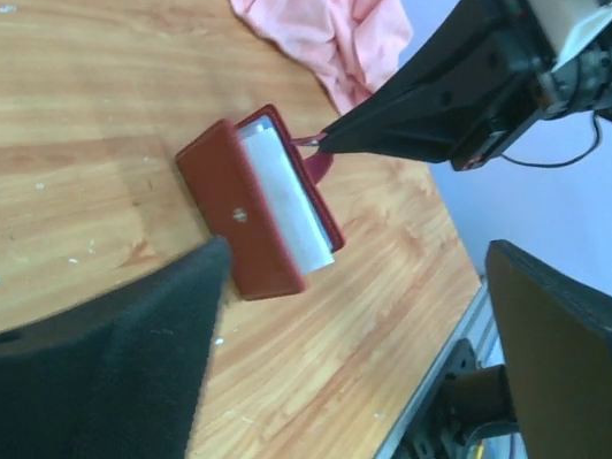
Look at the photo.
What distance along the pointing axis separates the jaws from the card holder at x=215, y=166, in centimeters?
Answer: about 11.8cm
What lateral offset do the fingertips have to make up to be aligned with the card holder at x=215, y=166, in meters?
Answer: 0.089m left
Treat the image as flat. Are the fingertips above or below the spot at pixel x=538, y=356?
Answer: above
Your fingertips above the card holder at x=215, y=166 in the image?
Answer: no
